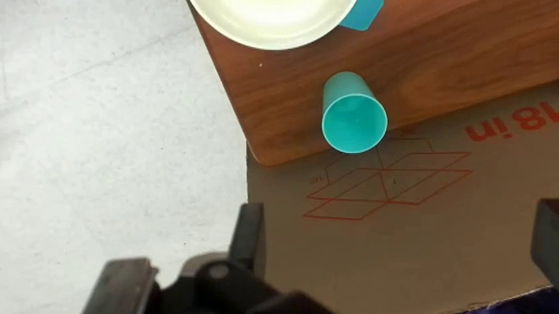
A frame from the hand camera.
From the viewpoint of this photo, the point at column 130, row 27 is 4 feet away.
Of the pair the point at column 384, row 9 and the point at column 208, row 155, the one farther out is the point at column 208, row 155.
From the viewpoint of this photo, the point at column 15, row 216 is 5 feet away.
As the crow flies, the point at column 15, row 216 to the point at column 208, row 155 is 2 feet.
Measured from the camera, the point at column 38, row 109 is 4 feet away.
